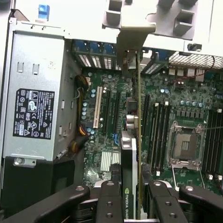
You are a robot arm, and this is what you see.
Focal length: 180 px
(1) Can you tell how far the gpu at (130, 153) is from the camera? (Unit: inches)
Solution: 5.2in
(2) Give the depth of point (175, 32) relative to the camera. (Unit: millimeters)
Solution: 401mm
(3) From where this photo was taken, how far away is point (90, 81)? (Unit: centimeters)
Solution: 38.1cm
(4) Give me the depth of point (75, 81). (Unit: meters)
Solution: 0.337m
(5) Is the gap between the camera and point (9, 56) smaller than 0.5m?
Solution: yes
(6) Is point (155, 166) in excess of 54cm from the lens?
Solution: no
